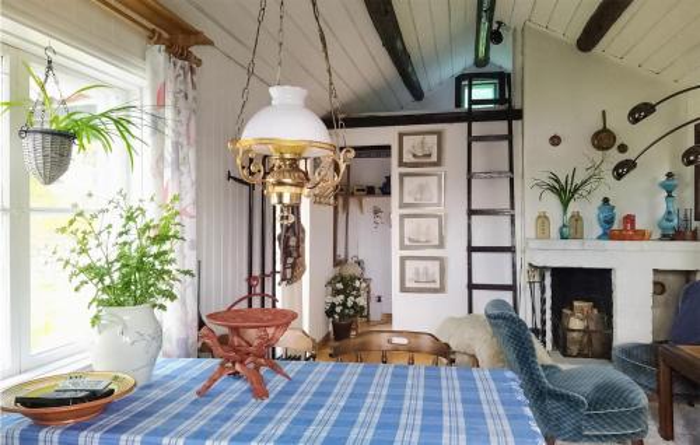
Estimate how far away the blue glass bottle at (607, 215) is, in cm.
403.5
